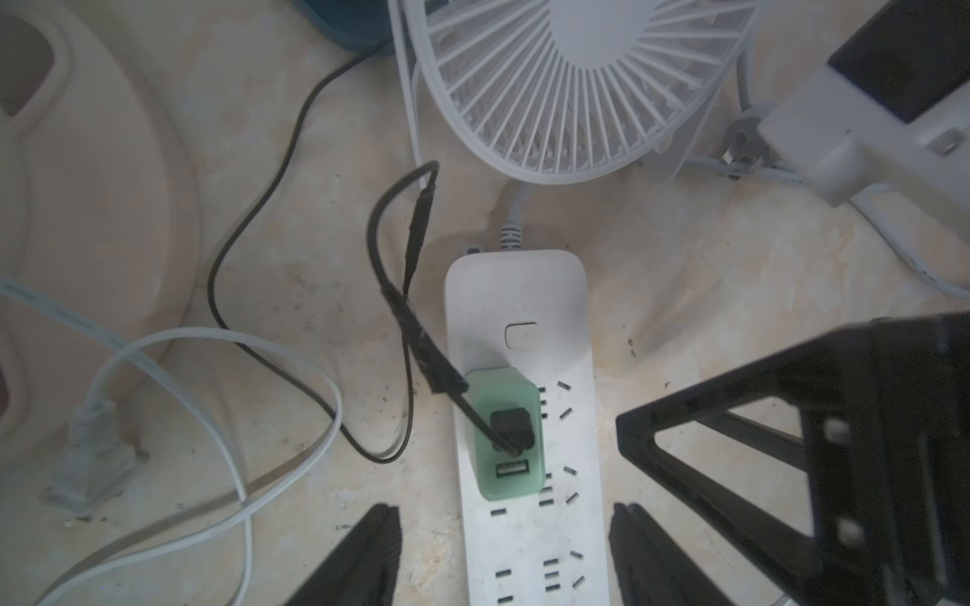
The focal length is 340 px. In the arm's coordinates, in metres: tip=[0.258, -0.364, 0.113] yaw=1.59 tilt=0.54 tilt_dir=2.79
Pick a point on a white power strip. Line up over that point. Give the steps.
White power strip: pixel (537, 537)
Spot straight below the gripper: (473, 462)
Gap right in the image ≈ 0.037 m
Gap up in the image ≈ -0.051 m
Image right, in the arm's axes = (cos(yaw), sin(yaw)) = (cos(1.59), sin(1.59)) = (-0.019, 1.000)
Image up, in the arm's axes = (-sin(yaw), cos(yaw)) = (-1.000, -0.019)
Move = gap right × image right + gap up × image up = 0.037 × (-0.019, 1.000) + (-0.051) × (-1.000, -0.019) = (0.050, 0.038) m
New position = tip + move = (0.258, -0.364) + (0.050, 0.038) = (0.308, -0.326) m
Length of the move = √(0.050² + 0.038²) = 0.063 m
Already lined up (within 0.02 m)? 0.063 ≥ 0.02, so no
